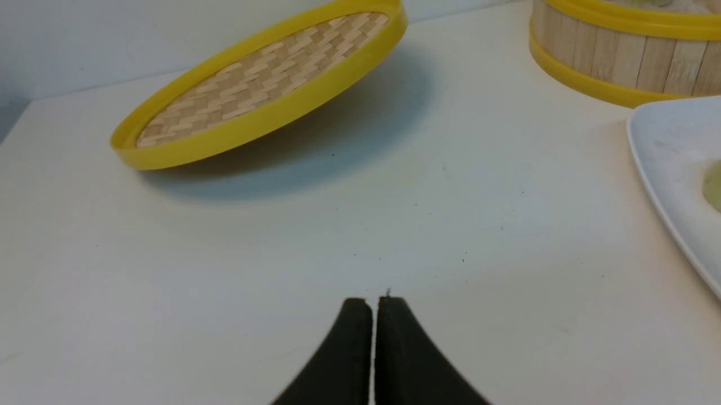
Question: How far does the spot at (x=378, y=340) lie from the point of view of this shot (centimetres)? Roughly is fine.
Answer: 10

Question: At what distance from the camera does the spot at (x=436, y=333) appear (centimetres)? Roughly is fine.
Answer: 26

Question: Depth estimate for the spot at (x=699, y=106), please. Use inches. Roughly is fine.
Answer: 13

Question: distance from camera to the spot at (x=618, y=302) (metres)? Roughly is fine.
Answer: 0.26

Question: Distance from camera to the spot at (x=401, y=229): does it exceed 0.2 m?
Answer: Yes.

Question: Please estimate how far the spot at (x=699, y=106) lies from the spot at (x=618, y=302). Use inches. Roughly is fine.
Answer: 6

